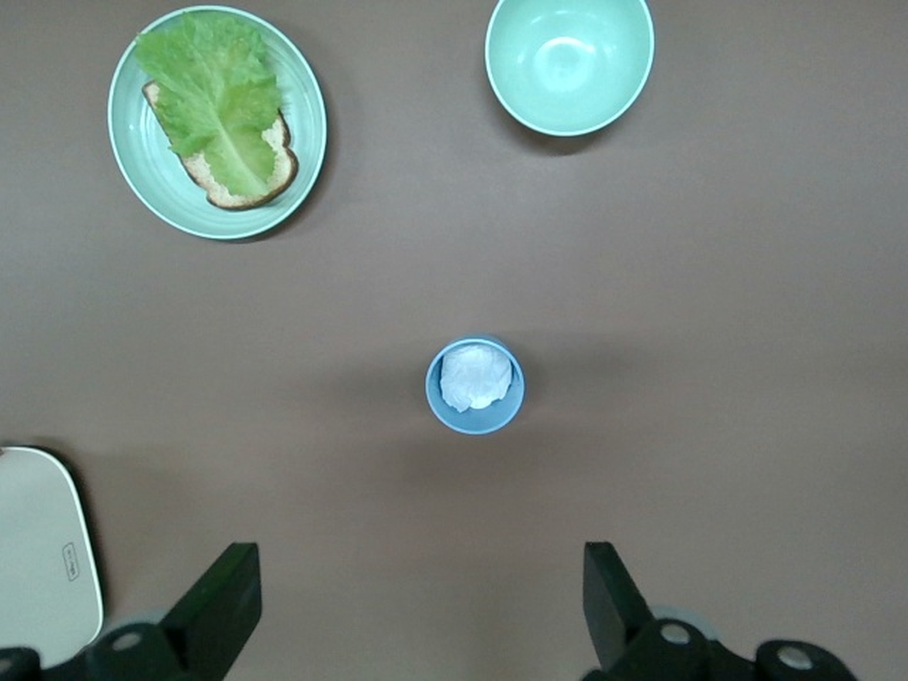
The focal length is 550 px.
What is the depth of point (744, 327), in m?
0.525
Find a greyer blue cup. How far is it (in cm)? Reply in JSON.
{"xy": [474, 422], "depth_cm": 49.0}
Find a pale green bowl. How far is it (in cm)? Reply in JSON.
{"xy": [569, 63], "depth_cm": 48.5}
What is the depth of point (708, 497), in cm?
55.5
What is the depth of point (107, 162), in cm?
52.4
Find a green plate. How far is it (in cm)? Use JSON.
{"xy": [156, 176], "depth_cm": 51.3}
